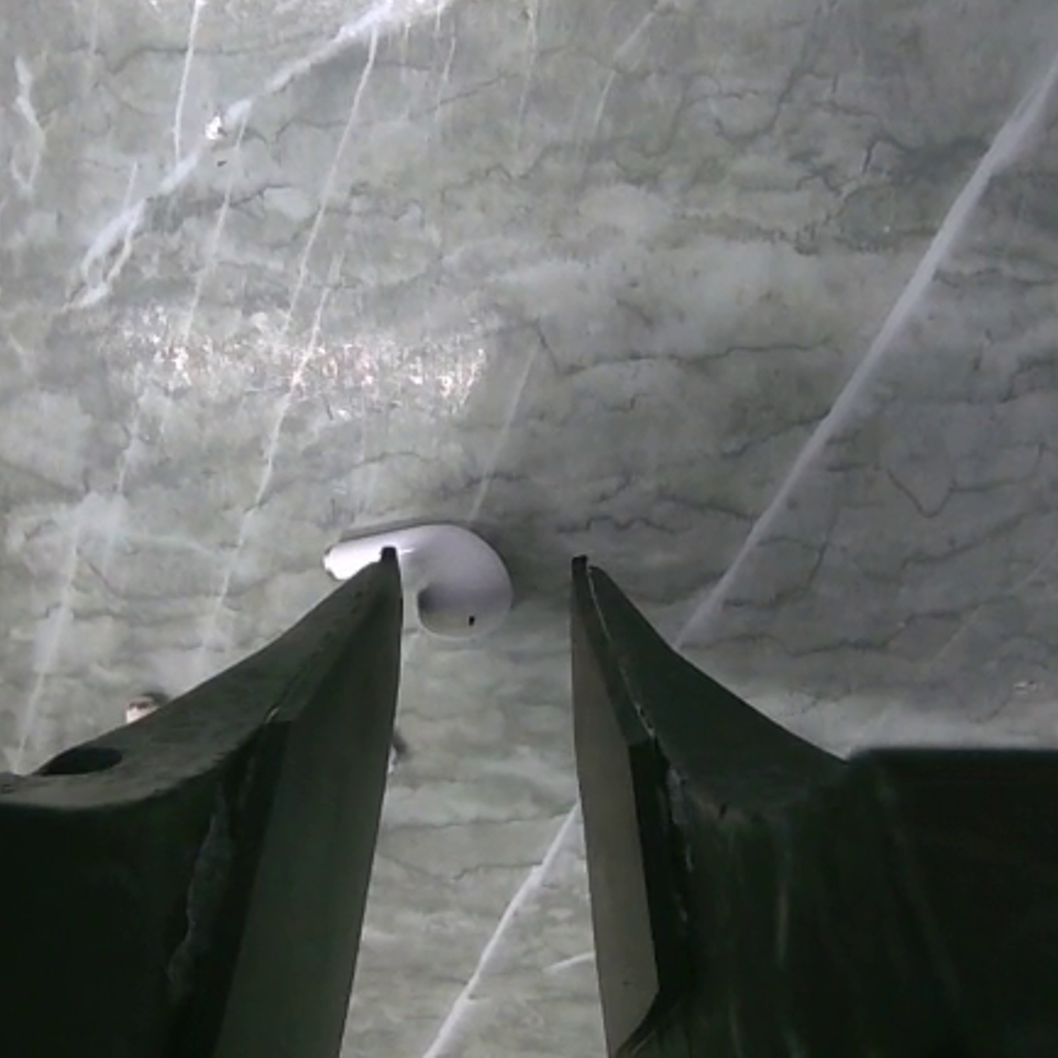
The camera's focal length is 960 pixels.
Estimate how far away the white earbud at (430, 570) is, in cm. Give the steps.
Actual size ≈ 2.5 cm
Edge pixels: (371, 536), (504, 613)
Apparent size = √((504 − 371)² + (613 − 536)²) = 154 px
Depth = focal length × actual size / apparent size = 960 × 2.5 / 154 = 15.6 cm
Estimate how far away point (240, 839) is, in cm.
6.8
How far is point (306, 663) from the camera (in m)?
0.10
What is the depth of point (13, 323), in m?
0.16
